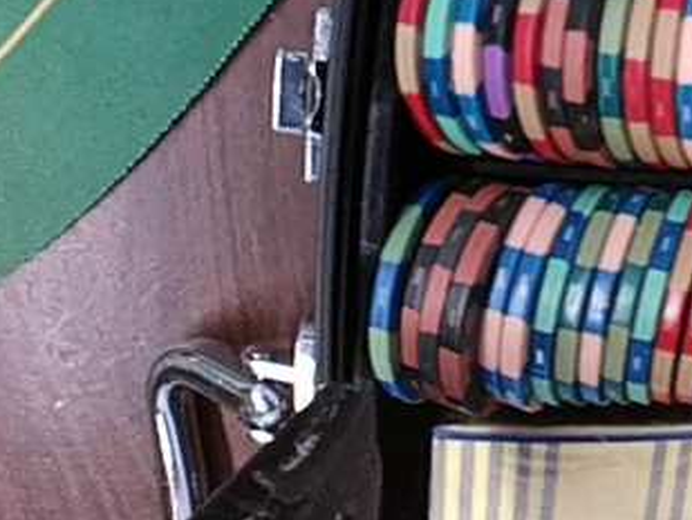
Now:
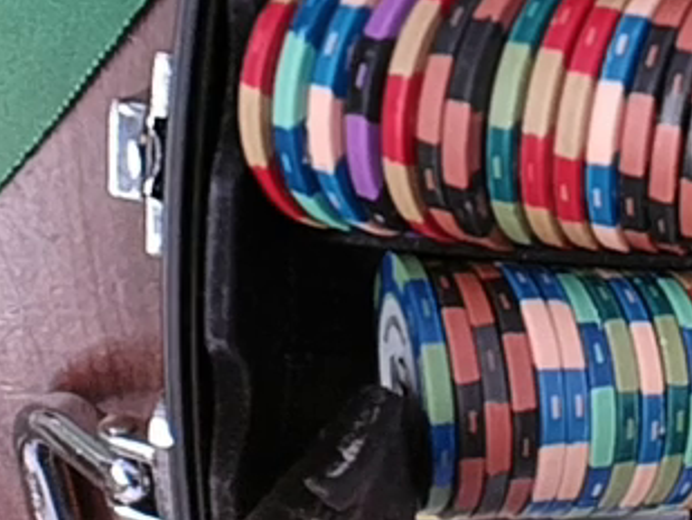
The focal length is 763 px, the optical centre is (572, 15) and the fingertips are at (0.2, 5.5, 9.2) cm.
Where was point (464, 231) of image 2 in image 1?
[578, 148]
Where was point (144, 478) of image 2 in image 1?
[282, 402]
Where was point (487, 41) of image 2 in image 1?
out of view
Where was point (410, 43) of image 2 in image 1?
out of view
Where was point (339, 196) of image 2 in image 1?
[477, 117]
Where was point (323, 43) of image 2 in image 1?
out of view
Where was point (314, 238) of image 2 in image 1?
[447, 165]
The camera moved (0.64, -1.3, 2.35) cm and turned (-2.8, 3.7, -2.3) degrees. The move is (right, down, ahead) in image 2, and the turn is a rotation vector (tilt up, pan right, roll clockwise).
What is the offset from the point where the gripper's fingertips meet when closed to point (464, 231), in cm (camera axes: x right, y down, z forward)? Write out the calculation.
Same point in image 1: (578, 148)
Lens distortion: small
Corrected for the turn = (578, 148) rotated by (2.8, -3.7, 2.3) degrees = (524, 109)
Shift in y = 109 - 231 = -122 px
Pixels from centre = 109 - 15 = 94 px
Depth = (focal length * move down - pixels from centre * move ahead) / shift = (763 * (-1.3) - 94 * 2.35) / (-122) = (-991.9 - 220.9) / (-122) = -1212.8 / (-122) = 9.9 cm
Right of the camera = (x - centre x) * depth / focal length = (464 - 572) * 9.9 / 763 = -1.4 cm
Down from the camera = (y - centre y) * depth / focal length = (231 - 15) * 9.9 / 763 = 2.8 cm
From the fingertips = (right, down, depth) - fingertips = (-1.4, 2.8, 9.9) - (0.2, 5.5, 9.2) = (-1.6, -2.7, 0.7) cm
If I closed now, would that point be between the fingertips? no
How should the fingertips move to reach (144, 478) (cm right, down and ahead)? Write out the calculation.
Same point in image 1: (282, 402)
Lens distortion: too large to triangulate
Depth by eye ~ 9.1 cm
Right of the camera ~ -6.7 cm
Down from the camera ~ 7.2 cm
From the fingertips = (right, down, depth) - fingertips = (-6.7, 7.2, 9.1) - (0.2, 5.5, 9.2) = (-6.9, 1.7, -0.1) cm
If I closed now, would that point be between the fingertips? no
